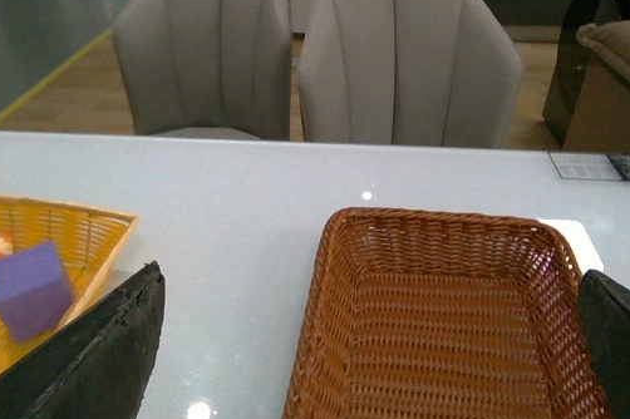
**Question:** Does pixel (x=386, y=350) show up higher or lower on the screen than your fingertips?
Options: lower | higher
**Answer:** lower

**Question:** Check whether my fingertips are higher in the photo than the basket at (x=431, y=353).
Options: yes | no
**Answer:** yes

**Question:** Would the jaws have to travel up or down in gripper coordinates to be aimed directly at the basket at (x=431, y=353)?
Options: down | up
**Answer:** down

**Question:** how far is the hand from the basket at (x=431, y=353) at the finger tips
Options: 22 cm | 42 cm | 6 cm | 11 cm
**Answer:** 42 cm

